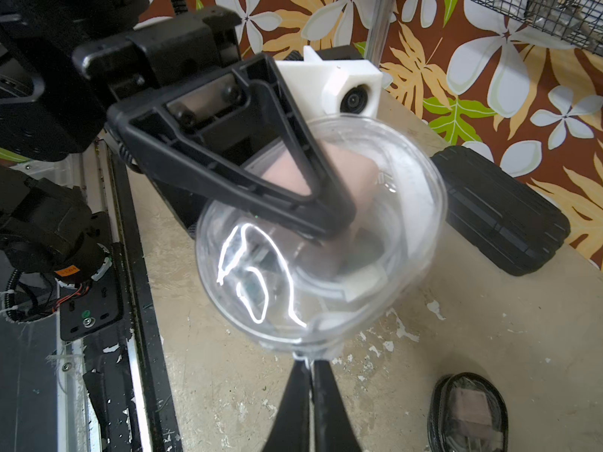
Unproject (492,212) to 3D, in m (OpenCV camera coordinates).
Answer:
(0.321, -0.022, 0.414)

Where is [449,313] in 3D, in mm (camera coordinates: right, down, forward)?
(232, 127, 389)

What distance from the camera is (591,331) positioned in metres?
0.381

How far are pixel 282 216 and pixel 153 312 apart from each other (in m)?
0.387

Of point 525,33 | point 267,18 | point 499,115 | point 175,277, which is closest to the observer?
point 175,277

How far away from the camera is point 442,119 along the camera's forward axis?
63.4 cm

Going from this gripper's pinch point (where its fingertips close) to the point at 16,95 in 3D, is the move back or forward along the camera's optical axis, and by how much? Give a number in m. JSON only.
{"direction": "forward", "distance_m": 0.045}

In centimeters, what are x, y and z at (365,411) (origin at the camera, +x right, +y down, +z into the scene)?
(8.1, 21.9, 31.8)

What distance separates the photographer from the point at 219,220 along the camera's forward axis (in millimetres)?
94

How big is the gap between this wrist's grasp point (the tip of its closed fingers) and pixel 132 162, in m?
0.101

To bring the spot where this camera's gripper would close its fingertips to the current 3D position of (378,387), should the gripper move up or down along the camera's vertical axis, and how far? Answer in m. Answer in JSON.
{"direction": "down", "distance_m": 0.149}

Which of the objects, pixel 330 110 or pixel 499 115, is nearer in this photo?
pixel 330 110

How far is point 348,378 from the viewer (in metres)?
0.338

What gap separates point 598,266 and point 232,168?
2.284ft

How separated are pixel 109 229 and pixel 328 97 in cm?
46.3

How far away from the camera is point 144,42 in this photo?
0.091 m

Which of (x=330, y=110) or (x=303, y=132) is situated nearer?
(x=303, y=132)

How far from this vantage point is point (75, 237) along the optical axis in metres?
0.331

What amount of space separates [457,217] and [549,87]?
0.871 feet

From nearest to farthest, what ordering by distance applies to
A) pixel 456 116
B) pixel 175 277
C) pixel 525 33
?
pixel 175 277
pixel 525 33
pixel 456 116

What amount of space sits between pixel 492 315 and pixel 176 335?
1.565 ft

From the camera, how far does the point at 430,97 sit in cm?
64.2

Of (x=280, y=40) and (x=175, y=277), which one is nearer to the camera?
(x=175, y=277)

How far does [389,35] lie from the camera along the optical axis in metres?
0.687

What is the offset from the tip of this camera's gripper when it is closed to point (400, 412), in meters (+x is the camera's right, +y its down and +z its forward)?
(0.123, 0.171, 0.223)

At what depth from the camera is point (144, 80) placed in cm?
9.9

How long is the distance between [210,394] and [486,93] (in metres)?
0.717
